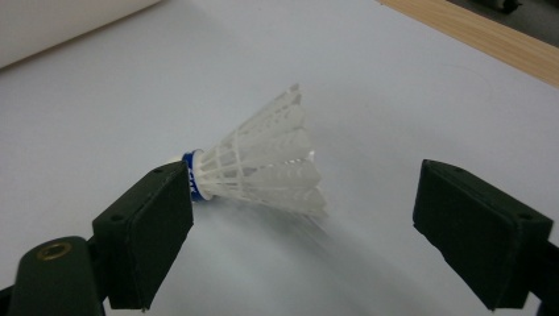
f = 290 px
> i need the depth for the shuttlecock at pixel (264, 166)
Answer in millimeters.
121 mm
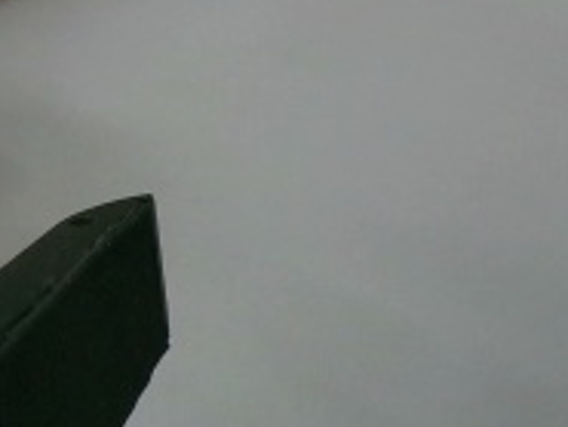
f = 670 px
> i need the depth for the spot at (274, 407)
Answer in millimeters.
169 mm
